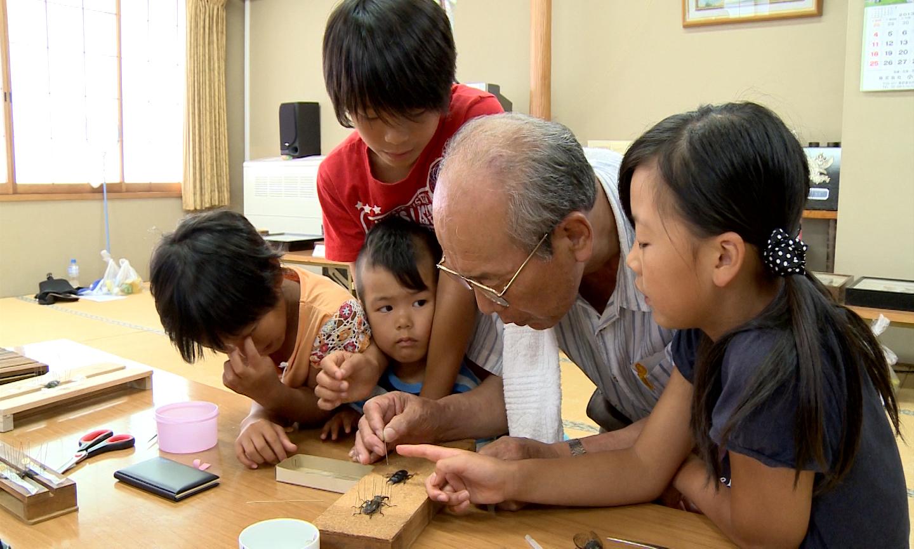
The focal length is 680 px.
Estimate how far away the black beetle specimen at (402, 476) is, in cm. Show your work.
Endpoints: (387, 478), (414, 475)
Real size ≈ 4.0 cm
Size in the image = √((414 − 387)² + (478 − 475)²) = 27 px
Depth = focal length × real size / size in the image = 680 × 4.0 / 27 = 100.7 cm
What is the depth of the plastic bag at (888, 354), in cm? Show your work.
Endpoints: (879, 314), (895, 388)
Real size ≈ 32.4 cm
Size in the image = √((895 − 879)² + (388 − 314)²) = 76 px
Depth = focal length × real size / size in the image = 680 × 32.4 / 76 = 289.9 cm
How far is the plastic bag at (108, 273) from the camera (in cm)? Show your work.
Endpoints: (105, 249), (95, 294)
Real size ≈ 37.7 cm
Size in the image = √((105 − 95)² + (294 − 249)²) = 46 px
Depth = focal length × real size / size in the image = 680 × 37.7 / 46 = 557.3 cm
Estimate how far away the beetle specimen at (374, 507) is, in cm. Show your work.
Endpoints: (354, 512), (388, 501)
Real size ≈ 4.8 cm
Size in the image = √((388 − 354)² + (512 − 501)²) = 36 px
Depth = focal length × real size / size in the image = 680 × 4.8 / 36 = 90.7 cm
